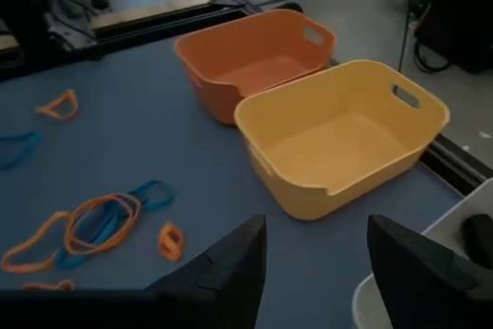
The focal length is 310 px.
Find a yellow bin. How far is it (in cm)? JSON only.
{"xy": [336, 134], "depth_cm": 41.2}
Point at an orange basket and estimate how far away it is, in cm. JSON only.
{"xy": [245, 55], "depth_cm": 50.3}
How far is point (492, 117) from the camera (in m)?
1.775
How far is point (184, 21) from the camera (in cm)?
60.7
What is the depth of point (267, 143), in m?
0.385
